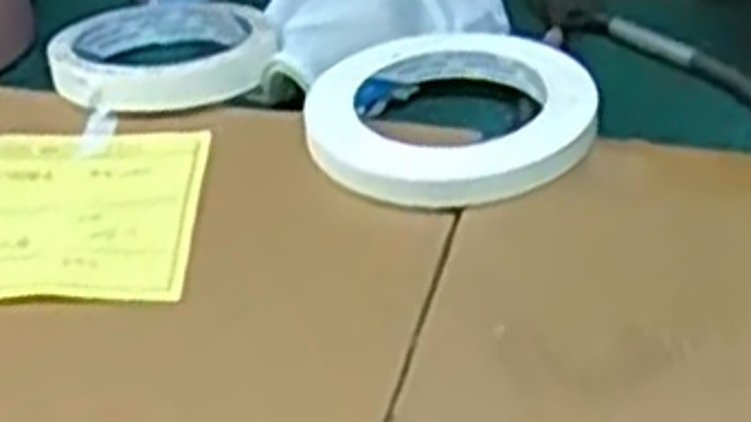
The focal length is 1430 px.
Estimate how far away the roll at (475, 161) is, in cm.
57.3
